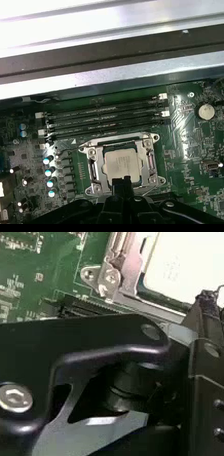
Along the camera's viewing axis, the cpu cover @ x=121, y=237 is 0.21 meters out.
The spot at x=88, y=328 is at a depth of 0.10 meters.
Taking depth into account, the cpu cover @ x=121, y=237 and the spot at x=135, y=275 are 0.02 meters apart.
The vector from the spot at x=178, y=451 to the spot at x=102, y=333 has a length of 0.04 meters.
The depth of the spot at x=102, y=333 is 0.10 meters.
